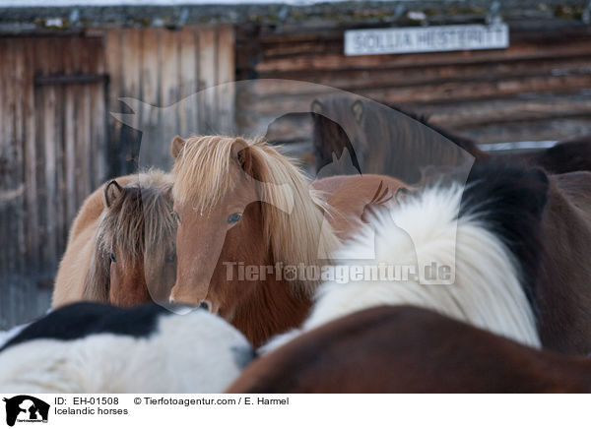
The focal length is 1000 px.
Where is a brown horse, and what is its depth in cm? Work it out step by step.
Position in the image: (251, 232)
Endpoints: (218, 136), (281, 331)
Apparent span = sqrt((281 - 218)^2 + (331 - 136)^2) = 205 px
Actual span ≈ 74.0 cm
Depth = focal length * actual span / apparent span = 1000 * 74.0 / 205 = 361.0 cm
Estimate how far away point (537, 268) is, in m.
3.20
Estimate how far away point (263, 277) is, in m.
3.70
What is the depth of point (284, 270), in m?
3.73
